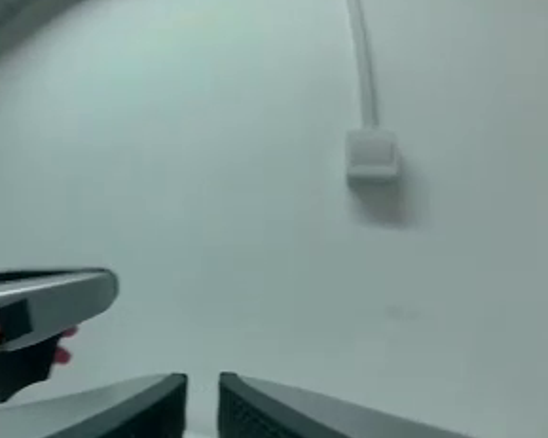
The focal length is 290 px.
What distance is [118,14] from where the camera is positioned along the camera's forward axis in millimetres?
795

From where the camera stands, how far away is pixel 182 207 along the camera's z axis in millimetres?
589

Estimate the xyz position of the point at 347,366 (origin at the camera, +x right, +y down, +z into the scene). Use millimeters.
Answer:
(134, 247, 461)

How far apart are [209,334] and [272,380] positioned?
0.148 m

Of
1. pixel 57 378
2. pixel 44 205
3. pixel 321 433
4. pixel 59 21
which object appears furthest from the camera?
pixel 59 21

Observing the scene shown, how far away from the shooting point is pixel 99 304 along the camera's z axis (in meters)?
0.133

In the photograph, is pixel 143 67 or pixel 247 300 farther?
pixel 143 67

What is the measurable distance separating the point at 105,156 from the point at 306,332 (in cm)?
65.9

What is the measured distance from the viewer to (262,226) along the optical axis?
54.1 cm

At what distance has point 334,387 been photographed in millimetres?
457

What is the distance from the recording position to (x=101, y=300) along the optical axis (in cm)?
13.4

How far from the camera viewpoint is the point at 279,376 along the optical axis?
482 mm

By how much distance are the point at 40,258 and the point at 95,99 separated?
1.745ft

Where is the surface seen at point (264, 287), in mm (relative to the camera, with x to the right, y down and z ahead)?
(-15, 125, 519)

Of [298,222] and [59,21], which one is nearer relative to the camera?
[298,222]

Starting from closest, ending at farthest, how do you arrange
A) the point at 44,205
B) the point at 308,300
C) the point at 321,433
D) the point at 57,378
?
the point at 321,433, the point at 308,300, the point at 57,378, the point at 44,205

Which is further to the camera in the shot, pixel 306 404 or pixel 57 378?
pixel 57 378

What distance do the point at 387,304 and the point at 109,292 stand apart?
1.456 ft

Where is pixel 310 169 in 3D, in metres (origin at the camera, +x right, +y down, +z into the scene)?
(0.068, -0.091, 0.541)

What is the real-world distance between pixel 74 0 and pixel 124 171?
41.03 inches

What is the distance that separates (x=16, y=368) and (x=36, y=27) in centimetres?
171.2

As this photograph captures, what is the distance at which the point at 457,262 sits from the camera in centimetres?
45.3

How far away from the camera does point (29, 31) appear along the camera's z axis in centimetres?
100.9
